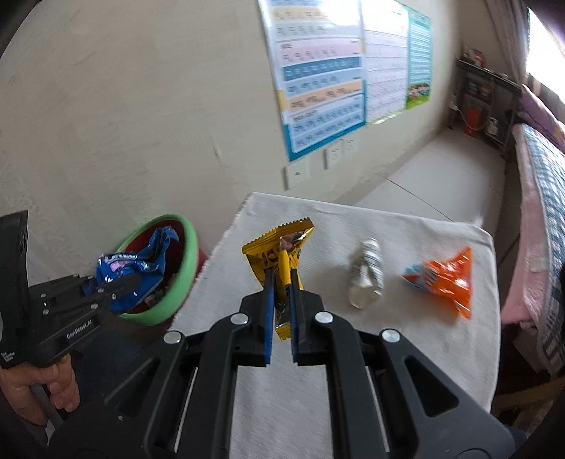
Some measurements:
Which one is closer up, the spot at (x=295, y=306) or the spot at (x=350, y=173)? The spot at (x=295, y=306) sits closer.
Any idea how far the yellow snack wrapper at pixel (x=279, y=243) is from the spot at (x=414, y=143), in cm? The distance is about 142.6 cm.
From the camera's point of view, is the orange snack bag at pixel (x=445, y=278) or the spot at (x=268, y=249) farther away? The farther one is the orange snack bag at pixel (x=445, y=278).
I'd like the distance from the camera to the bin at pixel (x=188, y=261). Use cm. 33.0 cm, roughly.
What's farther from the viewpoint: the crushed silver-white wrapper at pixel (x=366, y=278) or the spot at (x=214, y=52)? The spot at (x=214, y=52) sits farther back.
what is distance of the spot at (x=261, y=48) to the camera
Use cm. 38.2 cm.
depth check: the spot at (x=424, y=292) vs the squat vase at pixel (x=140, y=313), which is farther The camera can't see the squat vase from here.
